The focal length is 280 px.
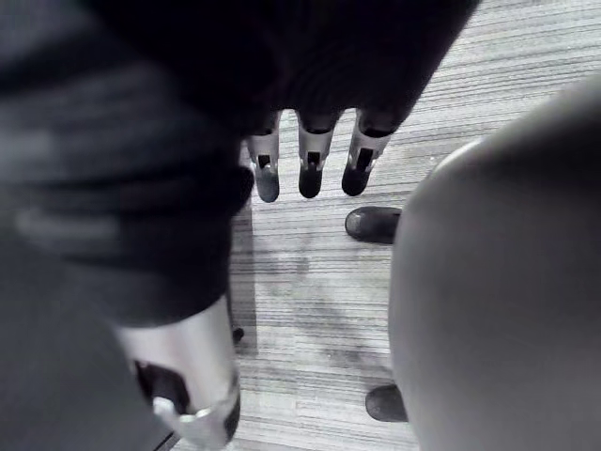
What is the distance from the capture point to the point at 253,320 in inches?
24.47

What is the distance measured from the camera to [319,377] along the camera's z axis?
586 mm

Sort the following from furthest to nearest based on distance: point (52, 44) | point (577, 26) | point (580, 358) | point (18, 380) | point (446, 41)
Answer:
point (577, 26) > point (18, 380) > point (580, 358) > point (446, 41) > point (52, 44)

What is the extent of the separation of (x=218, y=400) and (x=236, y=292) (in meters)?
0.576

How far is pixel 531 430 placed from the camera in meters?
0.116

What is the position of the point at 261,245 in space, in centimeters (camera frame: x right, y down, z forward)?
(-7.0, 2.2, 60.7)

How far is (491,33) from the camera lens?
0.480m

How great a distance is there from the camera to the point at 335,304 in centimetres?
56.9

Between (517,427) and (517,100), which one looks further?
(517,100)

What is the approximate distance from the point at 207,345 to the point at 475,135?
0.578 m

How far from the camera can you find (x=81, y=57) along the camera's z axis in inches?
1.45

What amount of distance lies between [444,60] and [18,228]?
0.633 meters

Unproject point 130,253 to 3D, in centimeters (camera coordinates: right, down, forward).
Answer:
(-3.0, 0.3, 5.2)

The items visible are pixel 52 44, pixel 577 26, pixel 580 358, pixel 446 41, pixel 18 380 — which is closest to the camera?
pixel 52 44

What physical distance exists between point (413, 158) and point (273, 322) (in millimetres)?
431

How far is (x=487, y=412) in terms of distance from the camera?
5.40 inches

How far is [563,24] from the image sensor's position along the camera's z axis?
17.72 inches

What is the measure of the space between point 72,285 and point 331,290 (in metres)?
0.428

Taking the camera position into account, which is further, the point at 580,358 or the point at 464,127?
the point at 464,127

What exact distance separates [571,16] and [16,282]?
0.807 meters

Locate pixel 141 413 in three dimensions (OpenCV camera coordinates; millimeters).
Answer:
(-168, 196, 309)

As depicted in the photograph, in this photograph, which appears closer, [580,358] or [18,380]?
[580,358]

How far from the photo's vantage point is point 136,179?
4.8 centimetres
